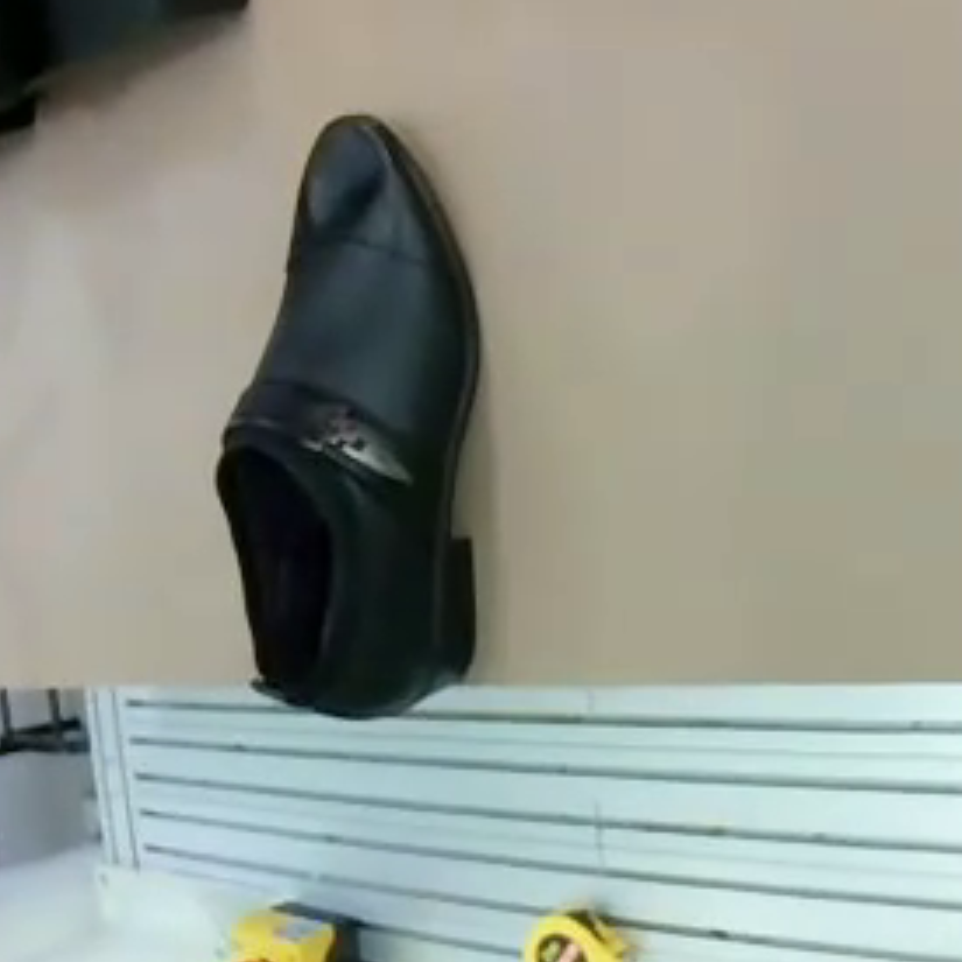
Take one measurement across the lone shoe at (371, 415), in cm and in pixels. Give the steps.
Real size ≈ 10.4 cm
Edges: (233, 414), (471, 417)
Apparent size = √((471 - 233)² + (417 - 414)²) = 238 px
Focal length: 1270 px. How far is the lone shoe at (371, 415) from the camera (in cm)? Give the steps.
Distance = focal length · real size / apparent size = 1270 · 10.4 / 238 = 55.5 cm
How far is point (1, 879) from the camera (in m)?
2.013
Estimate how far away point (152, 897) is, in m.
0.961
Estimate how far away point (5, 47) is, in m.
0.610
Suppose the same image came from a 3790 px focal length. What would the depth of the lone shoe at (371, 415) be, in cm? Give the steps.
Distance = focal length · real size / apparent size = 3790 · 10.4 / 238 = 165.6 cm
